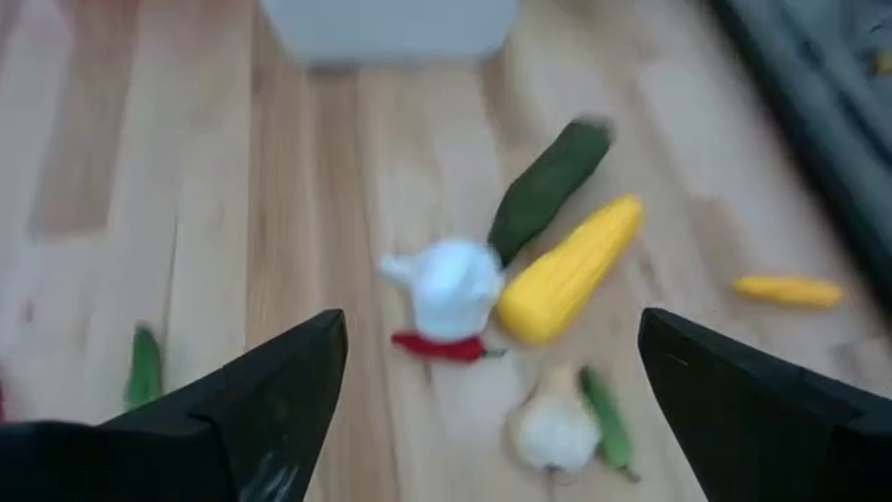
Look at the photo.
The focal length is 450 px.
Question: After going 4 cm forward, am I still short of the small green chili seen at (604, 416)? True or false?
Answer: True.

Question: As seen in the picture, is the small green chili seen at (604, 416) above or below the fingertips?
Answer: Below.

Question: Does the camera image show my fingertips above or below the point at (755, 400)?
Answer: Above.

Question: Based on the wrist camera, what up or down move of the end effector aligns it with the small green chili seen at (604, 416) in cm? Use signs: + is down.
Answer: +11.3

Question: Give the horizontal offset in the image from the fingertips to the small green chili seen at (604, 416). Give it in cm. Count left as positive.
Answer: -7.2

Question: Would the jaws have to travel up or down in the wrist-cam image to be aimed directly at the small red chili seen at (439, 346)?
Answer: down

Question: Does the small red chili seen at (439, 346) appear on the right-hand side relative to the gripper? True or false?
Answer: False.

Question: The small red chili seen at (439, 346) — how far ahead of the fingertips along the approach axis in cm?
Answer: 12.5

